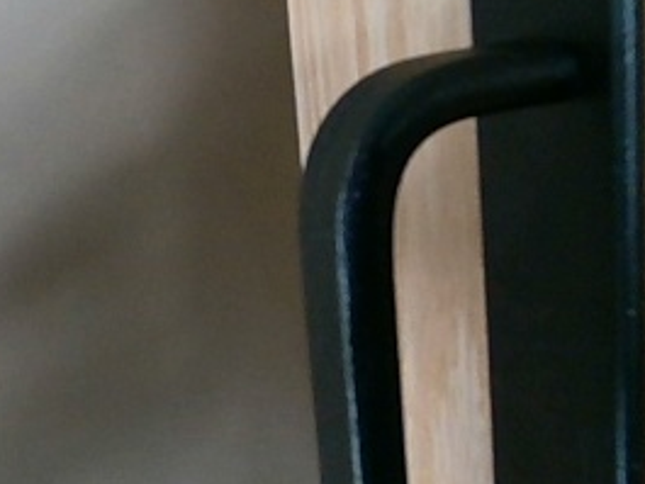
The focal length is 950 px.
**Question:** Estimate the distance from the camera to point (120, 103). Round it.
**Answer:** 33 cm

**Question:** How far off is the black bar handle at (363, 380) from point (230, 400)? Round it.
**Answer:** 27 cm

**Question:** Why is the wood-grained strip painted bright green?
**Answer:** It isn't green; it's pale tan.

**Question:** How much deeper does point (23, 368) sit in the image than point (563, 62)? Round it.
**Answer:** 22 cm

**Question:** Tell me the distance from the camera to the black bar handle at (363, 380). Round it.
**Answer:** 11 cm

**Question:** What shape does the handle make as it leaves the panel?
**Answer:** It comes out sideways and then bends downward in a rounded curve.

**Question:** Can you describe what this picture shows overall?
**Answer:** This is a close-up of a dark, curved handle fixed to a dark panel on the right. Behind it runs an upright strip of pale, wood-grained material. The left side is a plain, blurry grey-brown surface with soft shadows.

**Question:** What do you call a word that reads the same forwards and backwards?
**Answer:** It is called a palindrome.

